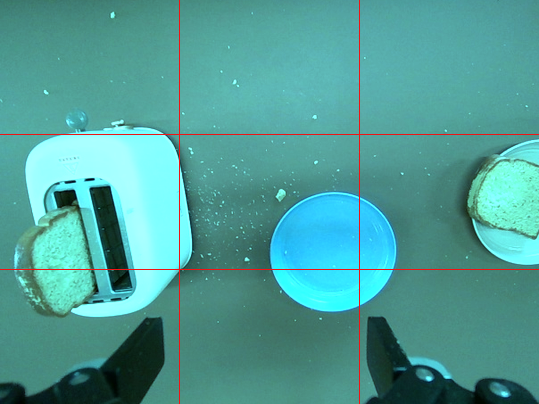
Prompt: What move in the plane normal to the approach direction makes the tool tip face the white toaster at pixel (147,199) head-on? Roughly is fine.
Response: 155 millimetres left and 35 millimetres up.

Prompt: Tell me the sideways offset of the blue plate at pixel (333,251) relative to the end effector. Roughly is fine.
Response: 82 millimetres right.

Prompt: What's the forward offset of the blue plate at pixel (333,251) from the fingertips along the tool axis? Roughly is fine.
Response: 393 millimetres.

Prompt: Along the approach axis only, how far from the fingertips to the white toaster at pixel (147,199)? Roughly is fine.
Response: 244 millimetres.

